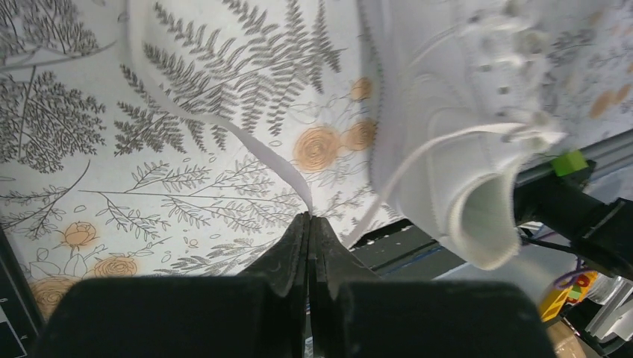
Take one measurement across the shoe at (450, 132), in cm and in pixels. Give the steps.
True size ≈ 12.6 cm
Edges: (376, 137), (559, 125)
Size in pixels = √((559 − 376)² + (137 − 125)²) = 183 px
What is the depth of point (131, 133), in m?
0.193
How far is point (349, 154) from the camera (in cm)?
27.4
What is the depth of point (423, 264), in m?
0.416
